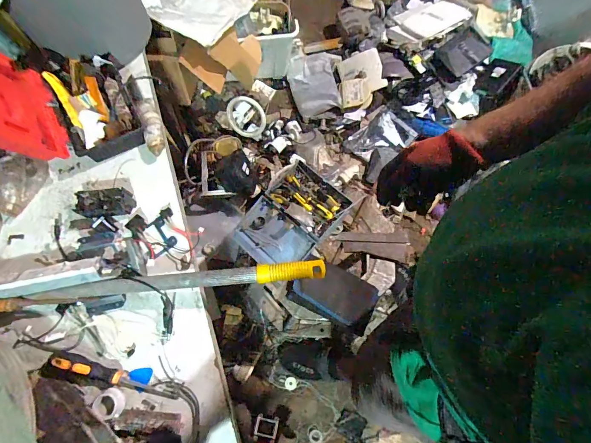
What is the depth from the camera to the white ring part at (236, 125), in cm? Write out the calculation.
Edge pixels: (246, 96), (246, 137)
True size across the view ≈ 17.2 cm
Size in pixels = 137 - 96 = 41 px
Focal length ≈ 340 px
Distance = focal length * true size / size in pixels = 340 * 17.2 / 41 = 142.6 cm
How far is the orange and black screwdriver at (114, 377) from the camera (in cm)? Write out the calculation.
Edge pixels: (41, 366), (179, 397)
True size across the view ≈ 22.0 cm
Size in pixels = sqrt((179 - 41)^2 + (397 - 366)^2) = 141 px
Distance = focal length * true size / size in pixels = 340 * 22.0 / 141 = 53.0 cm
